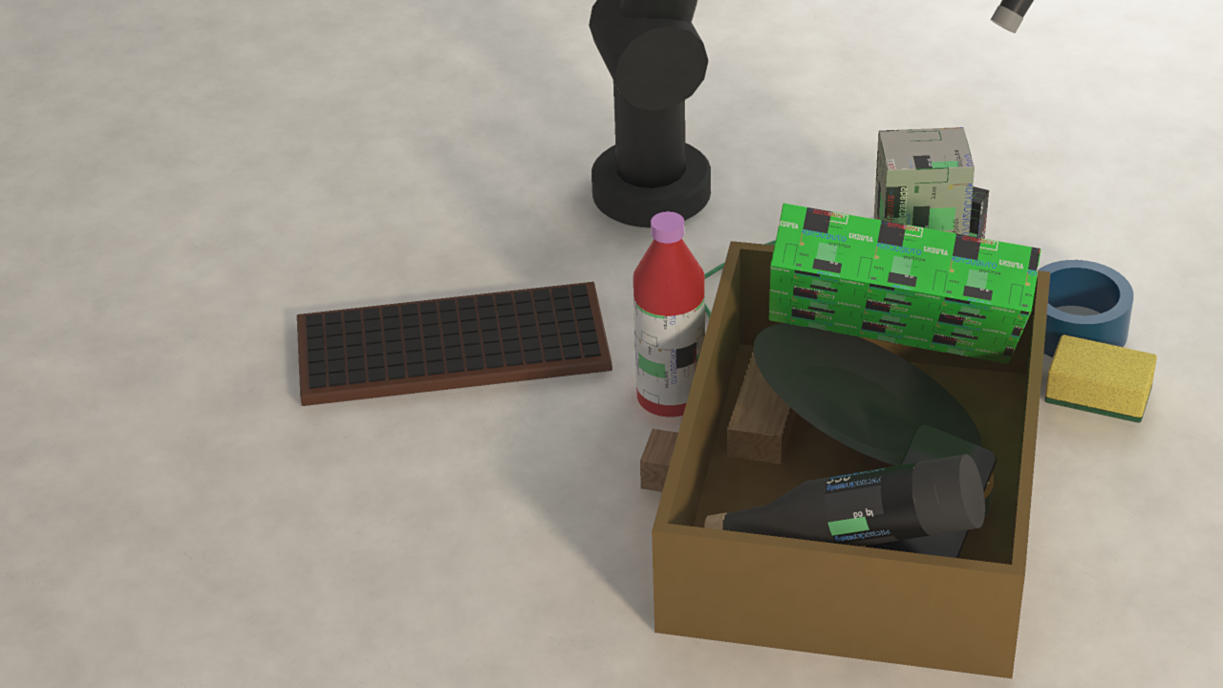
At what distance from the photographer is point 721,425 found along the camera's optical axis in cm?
204.7

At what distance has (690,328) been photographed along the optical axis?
2003 mm

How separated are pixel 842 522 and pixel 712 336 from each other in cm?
26.8

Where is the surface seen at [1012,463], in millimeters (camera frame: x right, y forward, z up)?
(366, 1994, -110)

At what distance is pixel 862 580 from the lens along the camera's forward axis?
69.33 inches

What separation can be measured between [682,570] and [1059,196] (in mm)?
752

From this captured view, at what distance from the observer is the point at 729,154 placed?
2.40 meters

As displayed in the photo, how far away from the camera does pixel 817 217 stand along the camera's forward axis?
6.160 ft

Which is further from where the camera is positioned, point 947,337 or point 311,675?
point 947,337

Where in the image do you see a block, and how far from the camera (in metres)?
(759,420), 1.999 metres

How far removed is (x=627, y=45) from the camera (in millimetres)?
2159

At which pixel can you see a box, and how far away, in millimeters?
(901,283), 1857 millimeters

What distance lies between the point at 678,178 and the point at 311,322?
16.63 inches

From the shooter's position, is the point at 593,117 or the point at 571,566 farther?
the point at 593,117

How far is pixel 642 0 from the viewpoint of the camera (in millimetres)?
2163

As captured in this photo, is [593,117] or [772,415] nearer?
[772,415]

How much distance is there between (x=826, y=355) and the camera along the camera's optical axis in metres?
2.02

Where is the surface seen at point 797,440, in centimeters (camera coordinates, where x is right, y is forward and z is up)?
(17.3, 202.7, -9.0)

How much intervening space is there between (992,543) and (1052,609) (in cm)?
8.8
